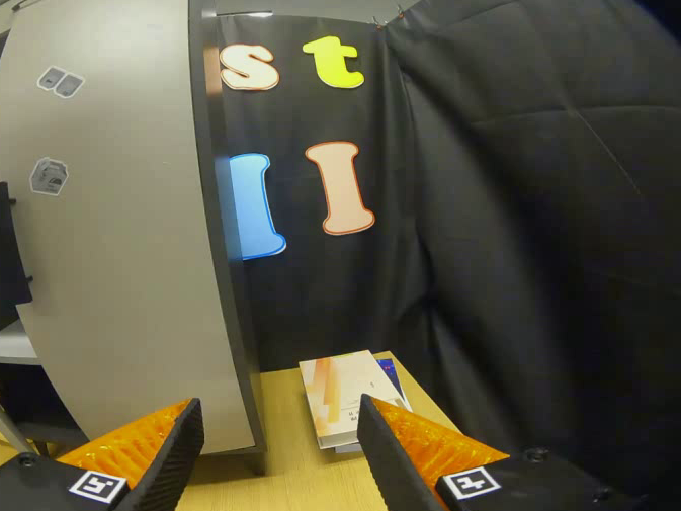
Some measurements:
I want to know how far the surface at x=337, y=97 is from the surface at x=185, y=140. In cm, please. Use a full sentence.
Going straight from the surface at x=337, y=97 to the surface at x=185, y=140 covers 81.3 cm.
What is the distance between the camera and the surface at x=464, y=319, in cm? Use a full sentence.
Judging by eye, the surface at x=464, y=319 is 88.5 cm from the camera.
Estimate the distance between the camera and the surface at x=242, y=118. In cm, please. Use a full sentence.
The surface at x=242, y=118 appears at a camera distance of 81.2 cm.
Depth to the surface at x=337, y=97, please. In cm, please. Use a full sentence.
From where the picture was taken, the surface at x=337, y=97 is about 94.7 cm away.
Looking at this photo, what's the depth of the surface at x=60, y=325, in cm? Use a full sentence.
From the lens, the surface at x=60, y=325 is about 25.9 cm away.
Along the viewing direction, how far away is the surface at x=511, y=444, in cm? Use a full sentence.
The distance between the lens and the surface at x=511, y=444 is 70.7 cm.
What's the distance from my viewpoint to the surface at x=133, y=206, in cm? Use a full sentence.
The distance between the lens and the surface at x=133, y=206 is 27.7 cm.
